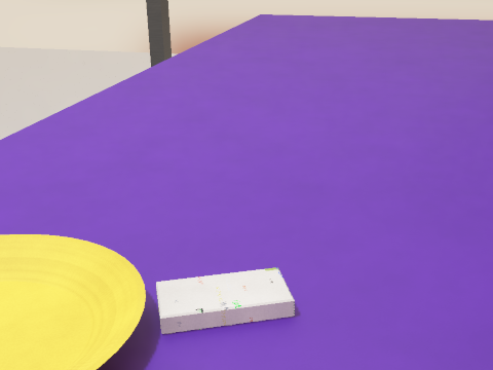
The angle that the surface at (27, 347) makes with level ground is 0 degrees.
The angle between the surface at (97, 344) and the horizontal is 32 degrees.
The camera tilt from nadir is 69 degrees.
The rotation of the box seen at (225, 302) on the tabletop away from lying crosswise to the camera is 11 degrees.
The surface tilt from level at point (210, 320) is 90 degrees.
